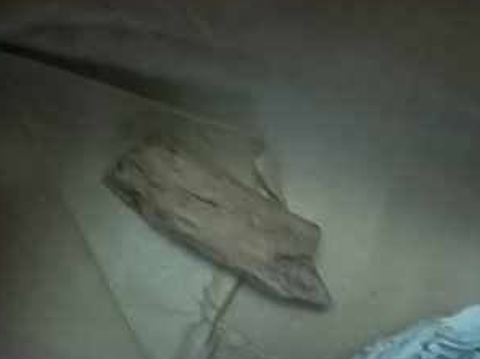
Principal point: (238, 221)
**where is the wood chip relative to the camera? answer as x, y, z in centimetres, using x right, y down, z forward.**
(-0.5, -0.1, 14.7)

